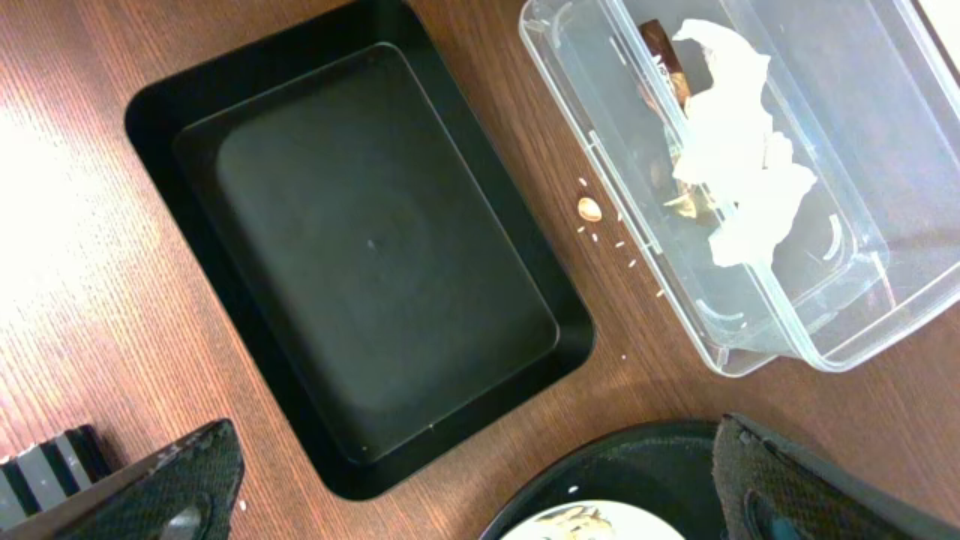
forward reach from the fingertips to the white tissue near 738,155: 0.272 meters
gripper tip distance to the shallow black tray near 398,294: 0.242 meters
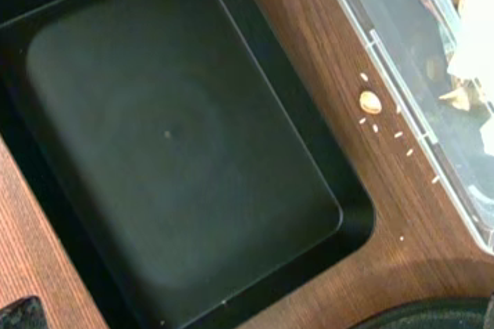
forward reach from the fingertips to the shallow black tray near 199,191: 0.215 meters
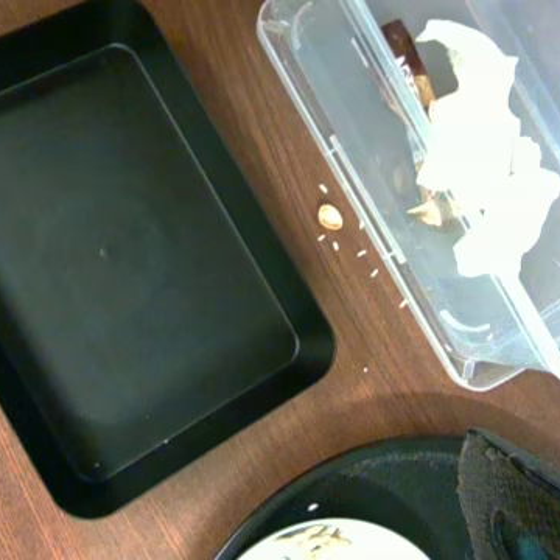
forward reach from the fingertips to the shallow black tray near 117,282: 0.225 meters
